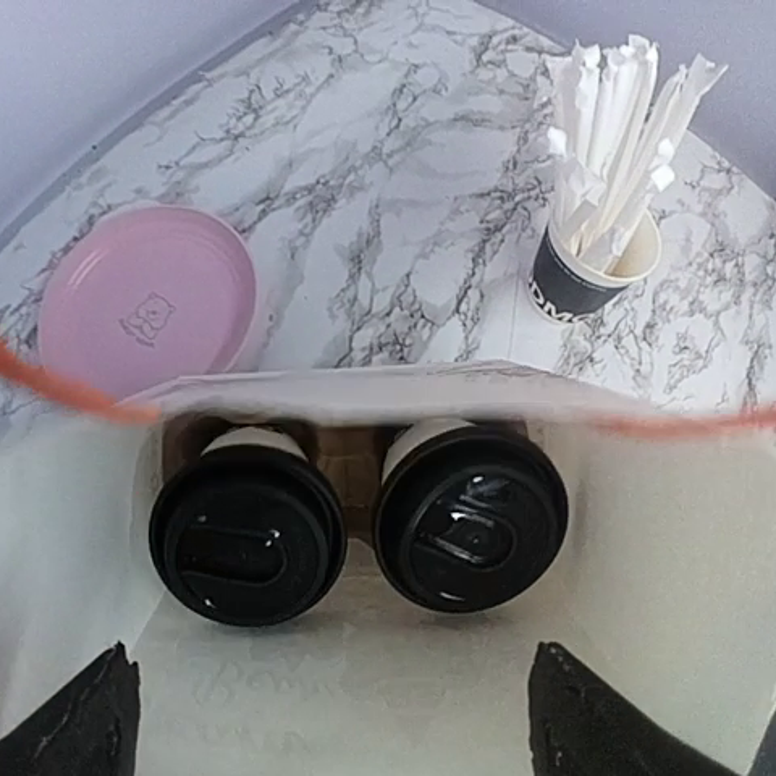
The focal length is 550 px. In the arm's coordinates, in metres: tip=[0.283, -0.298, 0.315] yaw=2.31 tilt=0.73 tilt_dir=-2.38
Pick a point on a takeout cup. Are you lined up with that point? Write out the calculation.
Takeout cup: pixel (569, 291)
Where the gripper would land, going straight down: (344, 595)
Error right in the picture: about 0.174 m
Error up in the picture: about 0.207 m
Picture right, in the arm's axes = (cos(yaw), sin(yaw)) = (cos(2.31), sin(2.31)) = (-0.674, 0.739)
Picture up, in the arm's axes = (-sin(yaw), cos(yaw)) = (-0.739, -0.674)
Move = error right * picture right + error up * picture up = 0.174 * (-0.674, 0.739) + 0.207 * (-0.739, -0.674) = (-0.270, -0.011) m
New position = tip + move = (0.283, -0.298) + (-0.270, -0.011) = (0.013, -0.309) m
Distance to move = sqrt((-0.270)^2 + (-0.011)^2) = 0.270 m
Lined up (within 0.02 m)? 0.270 >= 0.02, so no
